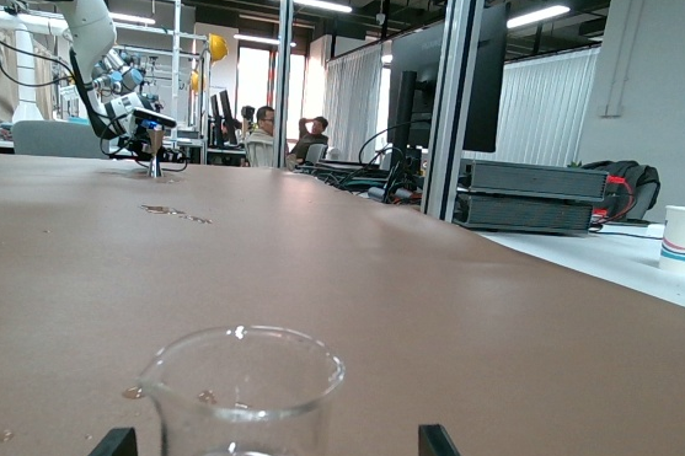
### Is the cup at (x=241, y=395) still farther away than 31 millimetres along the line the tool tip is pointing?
yep

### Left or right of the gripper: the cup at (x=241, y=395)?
left

